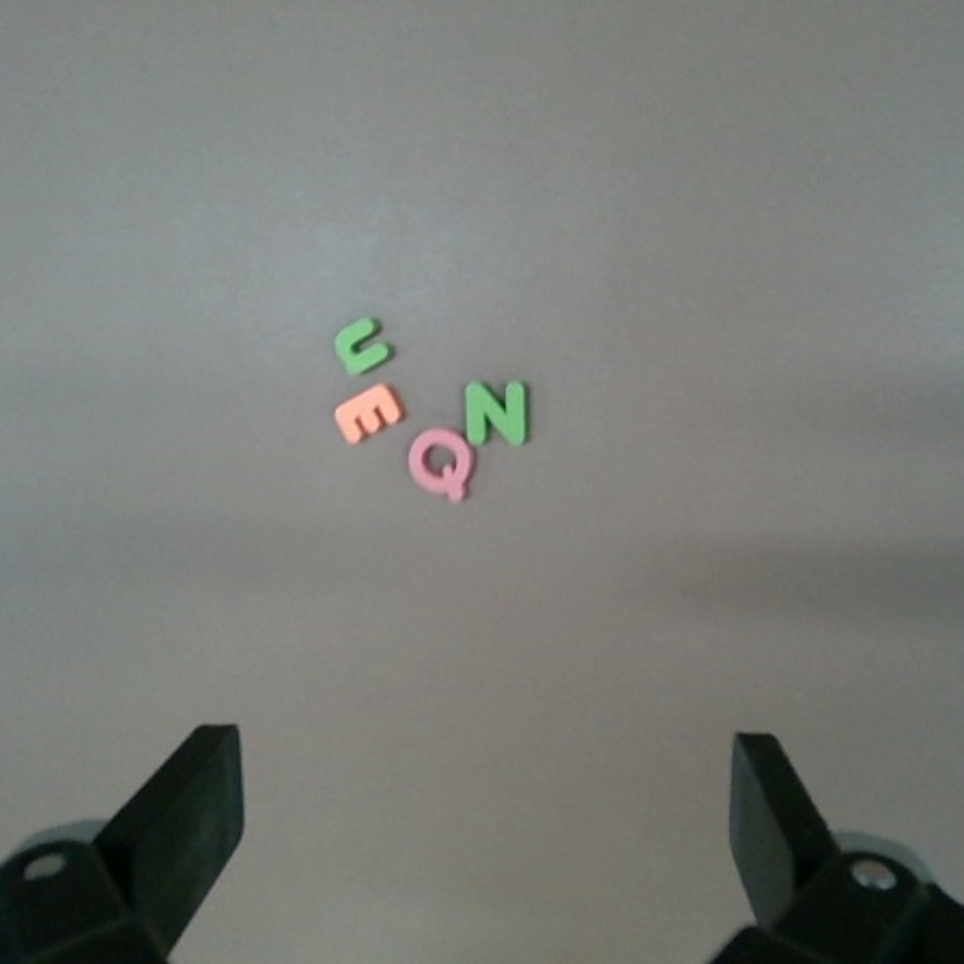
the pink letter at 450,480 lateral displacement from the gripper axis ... left: 4 centimeters
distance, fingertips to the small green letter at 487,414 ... 27 centimeters
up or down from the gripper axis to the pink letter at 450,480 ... up
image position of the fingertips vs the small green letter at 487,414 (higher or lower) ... lower
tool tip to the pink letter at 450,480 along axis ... 27 centimeters
